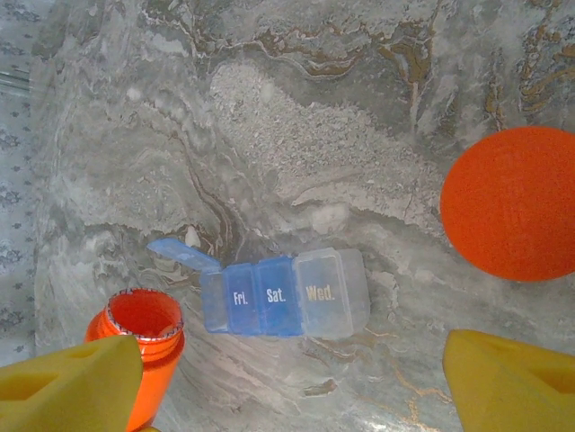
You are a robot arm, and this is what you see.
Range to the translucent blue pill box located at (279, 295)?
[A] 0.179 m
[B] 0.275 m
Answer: A
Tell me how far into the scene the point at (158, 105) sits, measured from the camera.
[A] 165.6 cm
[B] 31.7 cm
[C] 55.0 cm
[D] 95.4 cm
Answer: B
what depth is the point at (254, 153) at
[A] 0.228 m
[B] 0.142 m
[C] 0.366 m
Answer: A
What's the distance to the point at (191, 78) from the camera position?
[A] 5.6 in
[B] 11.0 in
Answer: B
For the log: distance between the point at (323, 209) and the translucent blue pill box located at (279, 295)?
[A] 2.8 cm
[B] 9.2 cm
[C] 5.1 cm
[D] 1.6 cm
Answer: C
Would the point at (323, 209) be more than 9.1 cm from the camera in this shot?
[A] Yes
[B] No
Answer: A
